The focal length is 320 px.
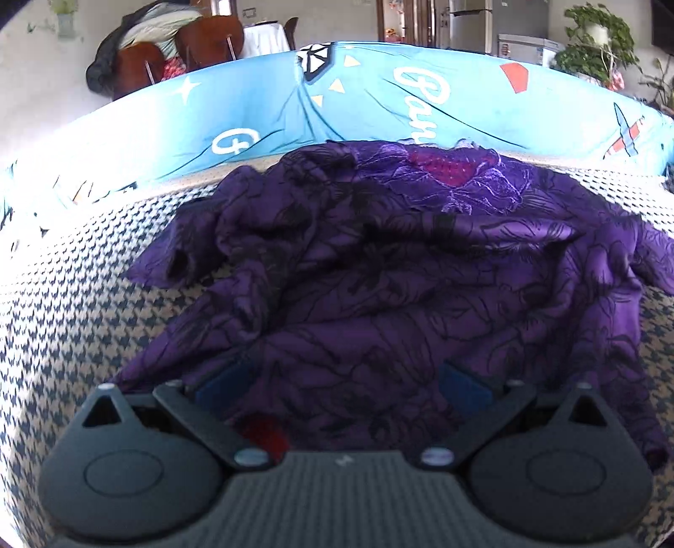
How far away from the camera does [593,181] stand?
1.219 ft

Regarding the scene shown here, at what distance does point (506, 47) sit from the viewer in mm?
1387

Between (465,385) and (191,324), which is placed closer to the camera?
(465,385)

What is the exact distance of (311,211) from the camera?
257 mm

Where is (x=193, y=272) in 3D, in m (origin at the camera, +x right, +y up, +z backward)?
(-0.129, 0.017, -0.246)

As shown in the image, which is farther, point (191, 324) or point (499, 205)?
point (499, 205)

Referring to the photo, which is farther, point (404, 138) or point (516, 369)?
point (404, 138)

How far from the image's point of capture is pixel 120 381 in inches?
7.04

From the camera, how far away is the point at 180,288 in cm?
26.2

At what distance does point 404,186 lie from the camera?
32.4 centimetres

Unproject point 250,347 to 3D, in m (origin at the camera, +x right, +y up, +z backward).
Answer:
(-0.059, -0.035, -0.189)

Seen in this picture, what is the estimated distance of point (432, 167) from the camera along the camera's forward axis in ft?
1.106

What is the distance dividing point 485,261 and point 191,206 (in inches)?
9.91

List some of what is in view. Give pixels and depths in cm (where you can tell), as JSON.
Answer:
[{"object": "blue backrest", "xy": [379, 110], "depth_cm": 39.6}, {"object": "houndstooth cover", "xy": [63, 329]}]

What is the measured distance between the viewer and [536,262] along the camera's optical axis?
0.811 ft

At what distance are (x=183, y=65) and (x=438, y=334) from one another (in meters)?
1.735

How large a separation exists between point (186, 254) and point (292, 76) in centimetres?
31.0

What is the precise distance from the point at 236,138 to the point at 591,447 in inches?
19.39
